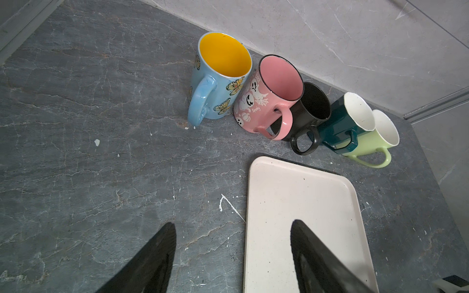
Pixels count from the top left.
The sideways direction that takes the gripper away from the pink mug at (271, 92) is left.
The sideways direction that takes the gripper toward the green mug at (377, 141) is right.
